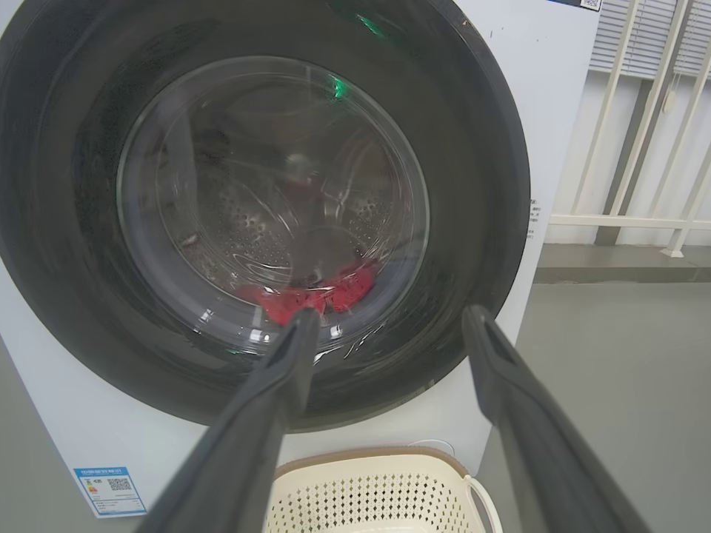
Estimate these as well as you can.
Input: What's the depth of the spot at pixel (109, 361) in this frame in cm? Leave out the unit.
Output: 38.8
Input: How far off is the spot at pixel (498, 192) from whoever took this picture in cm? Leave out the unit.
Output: 33.6
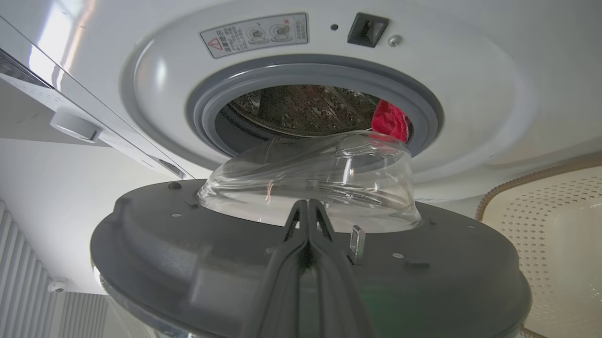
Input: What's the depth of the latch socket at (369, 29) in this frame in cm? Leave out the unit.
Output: 15.8
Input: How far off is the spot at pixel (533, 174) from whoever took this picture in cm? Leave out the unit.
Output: 33.5
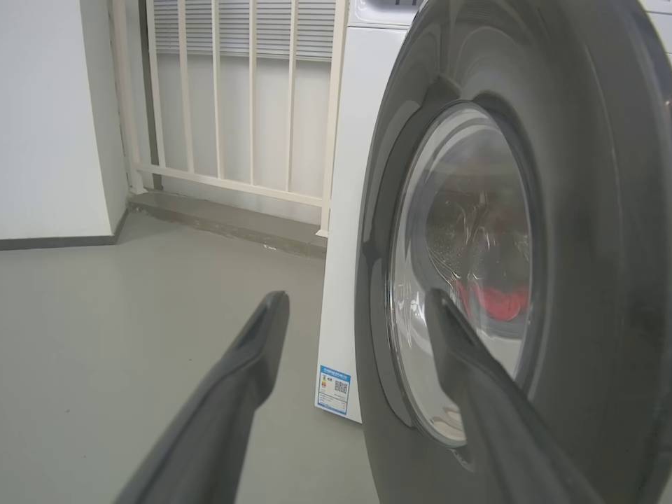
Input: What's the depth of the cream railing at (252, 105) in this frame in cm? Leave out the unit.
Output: 129.2
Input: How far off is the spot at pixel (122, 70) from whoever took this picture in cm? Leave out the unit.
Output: 139.6
